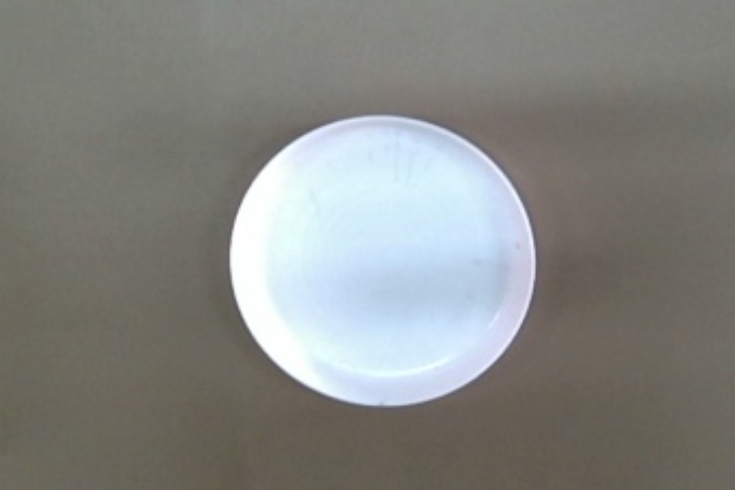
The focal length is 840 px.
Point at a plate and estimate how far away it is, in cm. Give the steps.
Location: (380, 243)
Edges: (230, 260), (534, 260)
Size in the image = 534 - 230 = 304 px
Actual size: about 18.5 cm
Depth = focal length * actual size / size in the image = 840 * 18.5 / 304 = 51.1 cm
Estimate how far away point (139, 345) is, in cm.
54.7
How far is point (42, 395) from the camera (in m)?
0.560
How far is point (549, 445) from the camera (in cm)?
56.1
